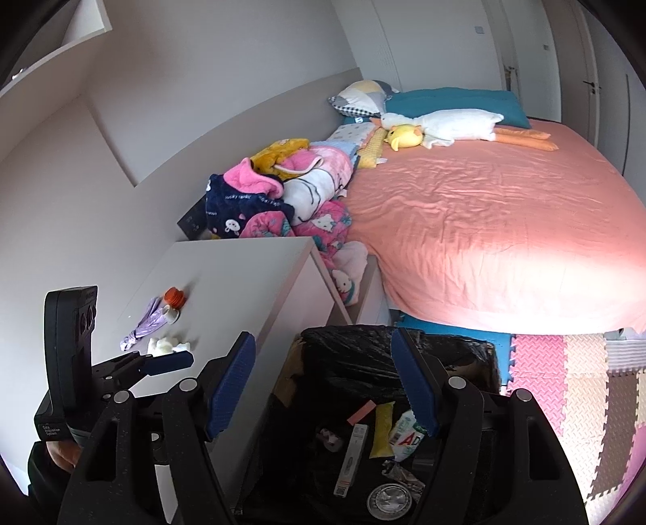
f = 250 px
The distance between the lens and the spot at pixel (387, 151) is 121.5 cm.
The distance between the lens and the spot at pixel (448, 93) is 124.0 cm.
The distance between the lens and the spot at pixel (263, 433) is 31.0 cm.
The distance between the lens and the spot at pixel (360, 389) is 46.7 cm.
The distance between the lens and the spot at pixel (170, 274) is 53.2 cm.
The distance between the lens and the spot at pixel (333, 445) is 39.0 cm.
